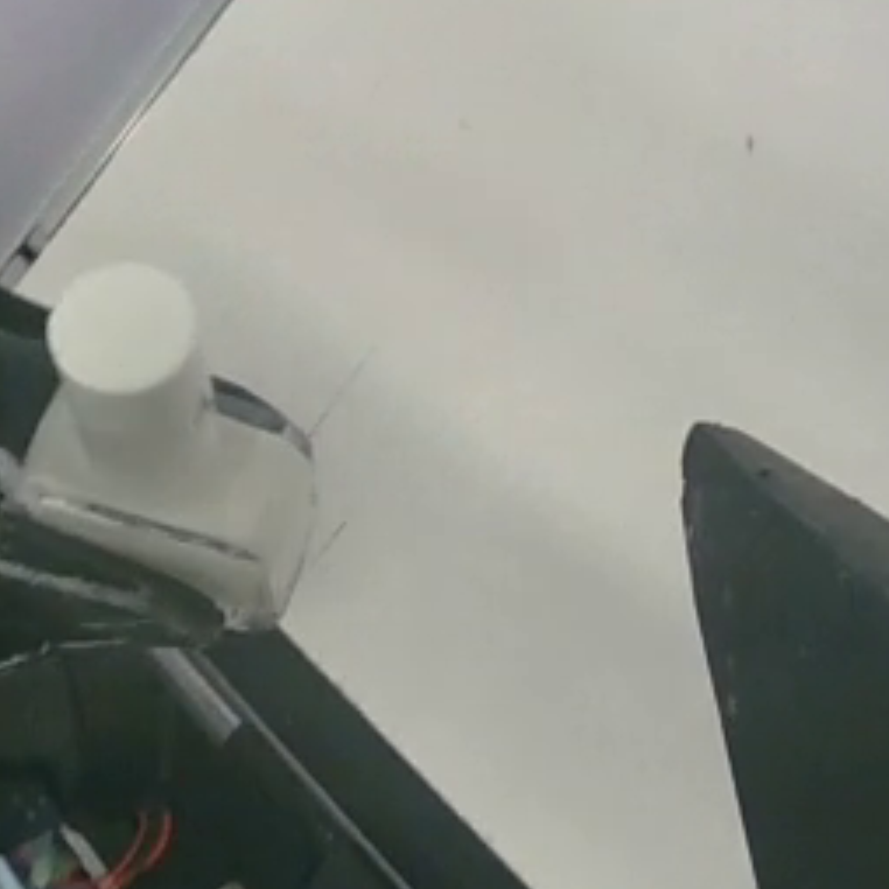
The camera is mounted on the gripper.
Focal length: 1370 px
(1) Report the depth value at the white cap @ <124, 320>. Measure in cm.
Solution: 15.6 cm
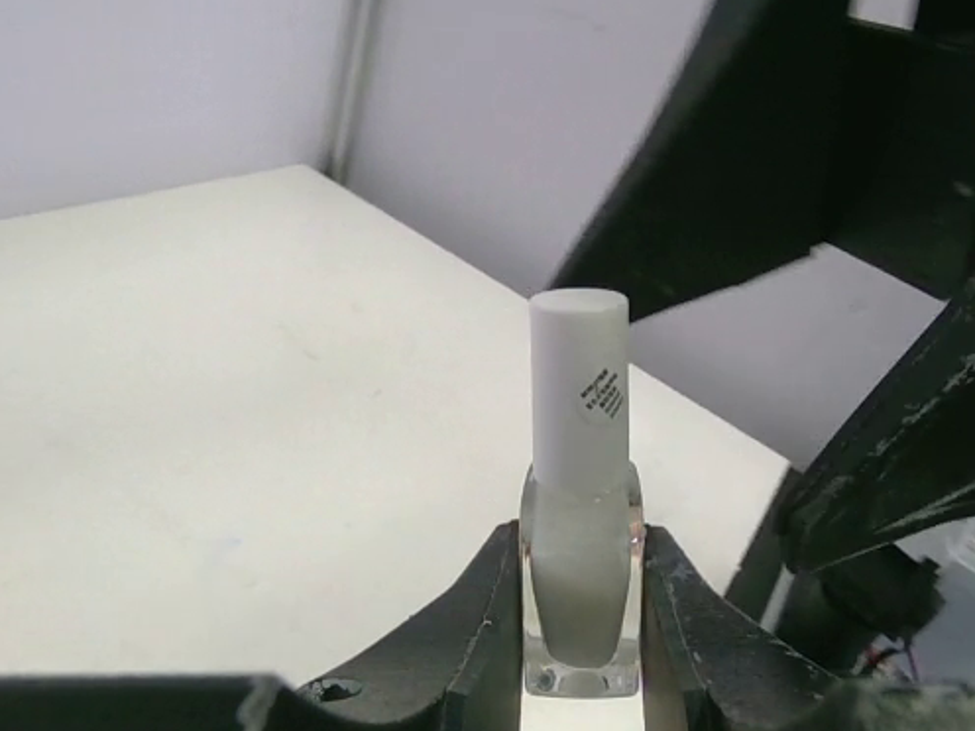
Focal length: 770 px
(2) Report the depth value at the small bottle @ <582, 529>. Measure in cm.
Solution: 12.4 cm
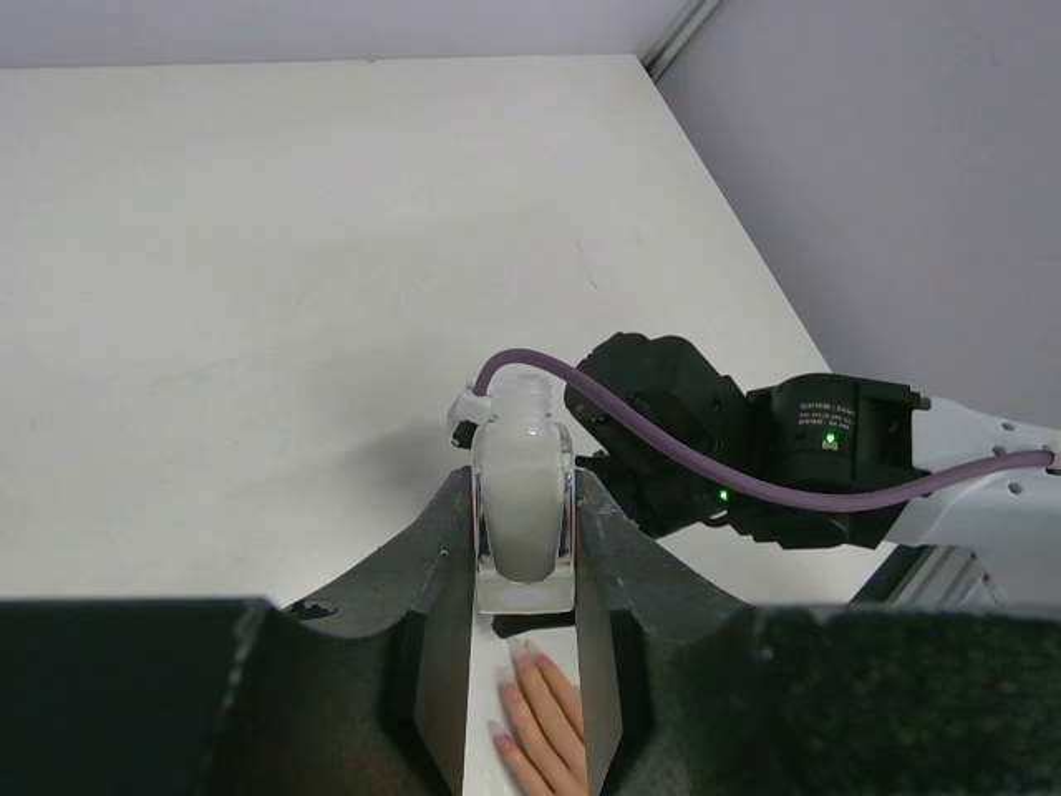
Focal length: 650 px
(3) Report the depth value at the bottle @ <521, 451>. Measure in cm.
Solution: 12.2 cm
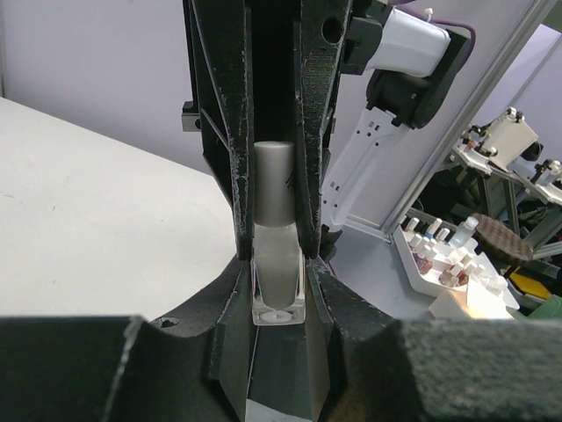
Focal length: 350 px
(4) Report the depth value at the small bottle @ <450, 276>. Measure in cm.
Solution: 80.4 cm
